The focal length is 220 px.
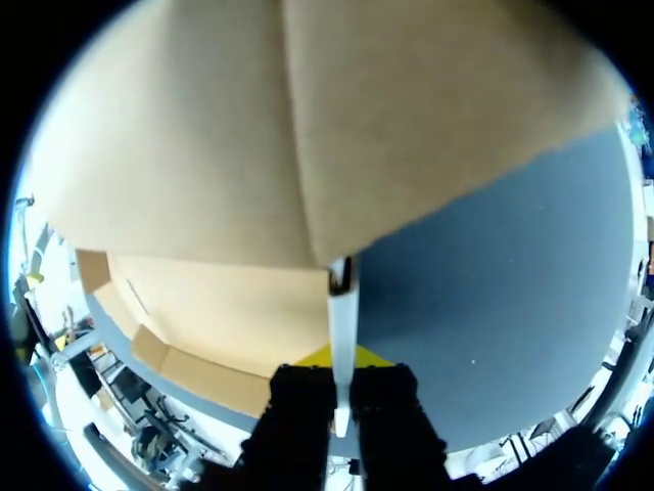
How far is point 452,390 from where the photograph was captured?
0.14 metres

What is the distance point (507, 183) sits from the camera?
0.340 feet

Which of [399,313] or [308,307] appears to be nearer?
[308,307]

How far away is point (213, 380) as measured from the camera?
0.472 feet

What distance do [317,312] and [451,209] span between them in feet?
0.32

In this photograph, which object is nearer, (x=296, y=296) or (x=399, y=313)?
(x=296, y=296)

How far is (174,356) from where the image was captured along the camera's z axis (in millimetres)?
152

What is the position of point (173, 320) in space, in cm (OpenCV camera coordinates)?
(-14.1, 4.8, 13.3)

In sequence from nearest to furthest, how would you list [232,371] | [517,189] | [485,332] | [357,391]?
1. [357,391]
2. [517,189]
3. [485,332]
4. [232,371]

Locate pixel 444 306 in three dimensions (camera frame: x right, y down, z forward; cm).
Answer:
(6.5, 2.8, 12.4)

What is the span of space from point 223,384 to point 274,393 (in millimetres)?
126

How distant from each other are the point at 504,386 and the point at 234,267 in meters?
0.23

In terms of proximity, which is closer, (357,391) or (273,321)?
(357,391)

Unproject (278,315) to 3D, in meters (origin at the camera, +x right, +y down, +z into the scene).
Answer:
(-0.035, 0.029, 0.111)

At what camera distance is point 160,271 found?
107mm

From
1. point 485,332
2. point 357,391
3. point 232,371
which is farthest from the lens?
point 232,371

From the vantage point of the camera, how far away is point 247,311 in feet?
0.37

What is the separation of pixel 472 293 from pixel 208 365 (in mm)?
223

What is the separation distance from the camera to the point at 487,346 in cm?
12.5

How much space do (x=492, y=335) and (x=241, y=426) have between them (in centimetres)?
28.3

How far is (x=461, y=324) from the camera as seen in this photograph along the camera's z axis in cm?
12.5

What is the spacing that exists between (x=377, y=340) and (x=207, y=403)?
0.24 metres

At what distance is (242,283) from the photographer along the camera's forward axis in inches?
4.09
